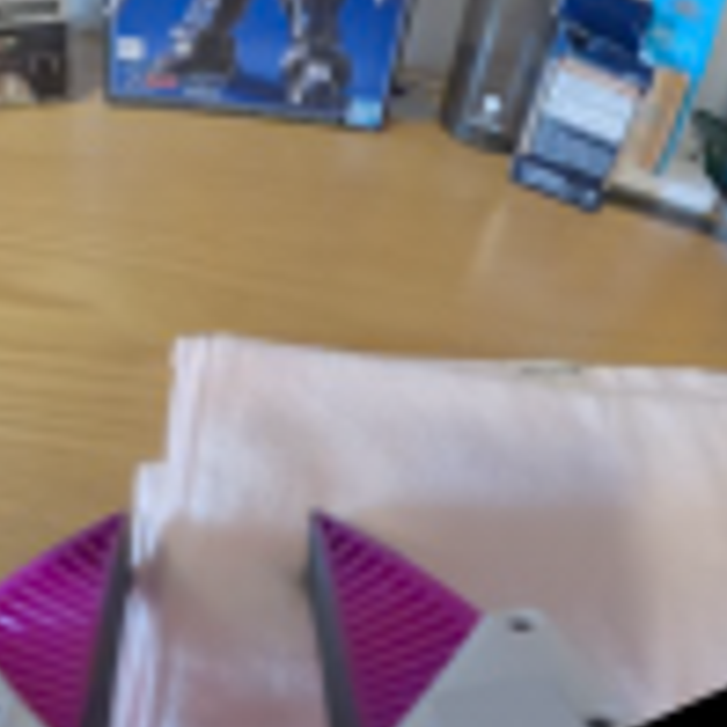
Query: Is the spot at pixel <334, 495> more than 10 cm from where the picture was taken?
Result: yes
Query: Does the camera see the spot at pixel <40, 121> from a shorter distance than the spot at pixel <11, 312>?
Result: no
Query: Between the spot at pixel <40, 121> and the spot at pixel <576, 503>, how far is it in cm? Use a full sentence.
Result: The actual distance between the spot at pixel <576, 503> and the spot at pixel <40, 121> is close to 37.7 cm.
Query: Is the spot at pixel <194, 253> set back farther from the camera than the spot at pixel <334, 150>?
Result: no
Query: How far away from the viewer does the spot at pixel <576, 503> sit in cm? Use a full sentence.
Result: From the lens, the spot at pixel <576, 503> is about 24.9 cm away.
